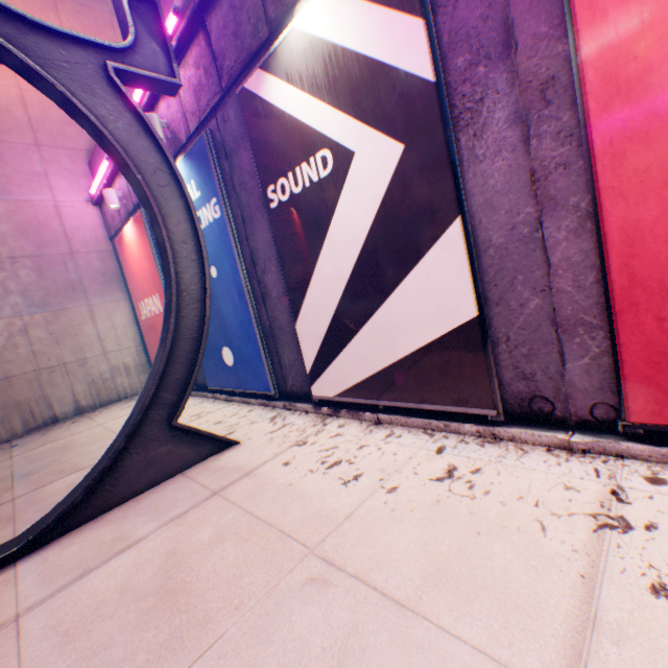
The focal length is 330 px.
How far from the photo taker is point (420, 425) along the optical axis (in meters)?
3.74

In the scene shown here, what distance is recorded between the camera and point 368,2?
2965 millimetres

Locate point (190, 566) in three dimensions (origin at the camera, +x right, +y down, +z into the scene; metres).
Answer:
(-1.05, 1.71, 2.46)

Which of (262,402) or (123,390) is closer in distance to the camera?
(262,402)

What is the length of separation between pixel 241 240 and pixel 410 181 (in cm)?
326

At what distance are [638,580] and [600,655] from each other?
48 cm

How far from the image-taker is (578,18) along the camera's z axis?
2.09 meters

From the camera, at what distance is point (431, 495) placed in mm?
2604

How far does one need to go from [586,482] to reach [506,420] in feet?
2.88

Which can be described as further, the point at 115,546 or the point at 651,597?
the point at 115,546

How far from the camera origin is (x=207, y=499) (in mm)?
3328

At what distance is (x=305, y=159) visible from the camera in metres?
3.93

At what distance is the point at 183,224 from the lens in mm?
4340

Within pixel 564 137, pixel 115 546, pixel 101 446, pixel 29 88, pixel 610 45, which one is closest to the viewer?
pixel 610 45

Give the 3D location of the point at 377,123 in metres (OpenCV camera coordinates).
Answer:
(0.41, -2.01, 3.20)

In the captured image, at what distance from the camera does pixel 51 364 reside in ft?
29.9

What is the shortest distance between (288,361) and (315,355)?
88 cm

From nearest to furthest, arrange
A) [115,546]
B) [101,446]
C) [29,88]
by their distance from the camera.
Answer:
[115,546]
[101,446]
[29,88]

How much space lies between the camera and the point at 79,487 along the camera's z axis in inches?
136

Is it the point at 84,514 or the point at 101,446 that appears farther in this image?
the point at 101,446

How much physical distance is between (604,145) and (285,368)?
4590mm

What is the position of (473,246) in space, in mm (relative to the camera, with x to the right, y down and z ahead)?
(1256, -785, 3010)

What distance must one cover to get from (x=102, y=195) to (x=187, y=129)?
5.56 m
